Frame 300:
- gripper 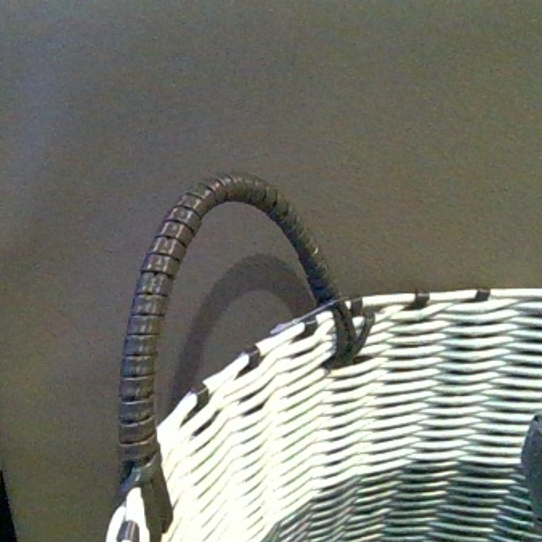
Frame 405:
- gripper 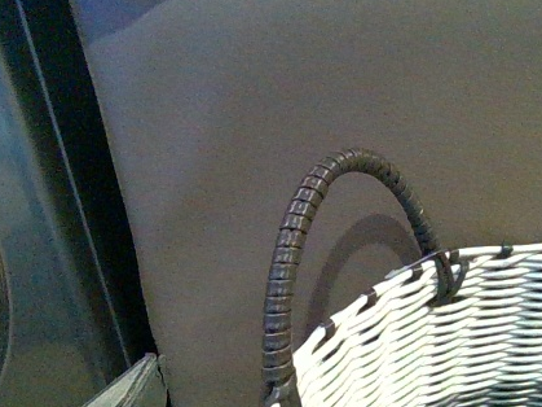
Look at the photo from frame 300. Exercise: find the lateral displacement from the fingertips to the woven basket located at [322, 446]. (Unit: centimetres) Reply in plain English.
The lateral move that lines the hand up with the woven basket located at [322, 446] is 5.9cm to the right.
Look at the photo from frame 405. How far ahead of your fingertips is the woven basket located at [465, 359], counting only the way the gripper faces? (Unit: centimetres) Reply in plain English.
The forward offset of the woven basket located at [465, 359] from the gripper's fingertips along the tool axis is 18.5cm.
